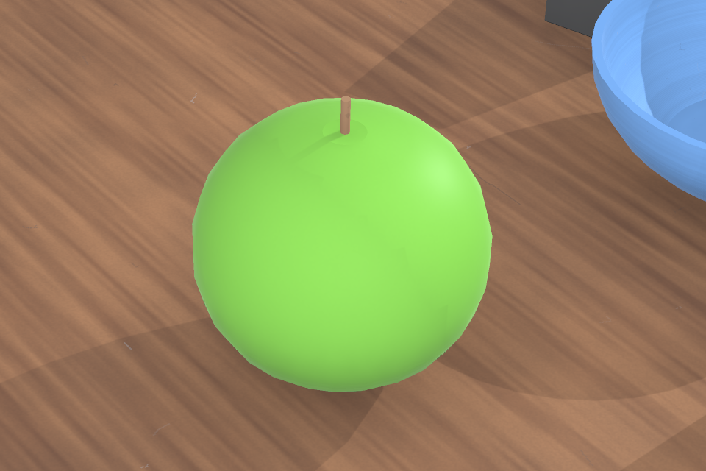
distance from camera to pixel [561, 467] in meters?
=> 0.499 meters.
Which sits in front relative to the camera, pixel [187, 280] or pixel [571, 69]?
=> Pixel [187, 280].
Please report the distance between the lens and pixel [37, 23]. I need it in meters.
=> 0.662 meters.
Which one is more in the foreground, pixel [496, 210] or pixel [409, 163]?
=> Pixel [409, 163].
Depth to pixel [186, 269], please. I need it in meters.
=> 0.559 meters.
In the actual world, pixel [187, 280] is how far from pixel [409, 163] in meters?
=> 0.101 meters.
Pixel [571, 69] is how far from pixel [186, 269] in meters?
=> 0.167 meters.
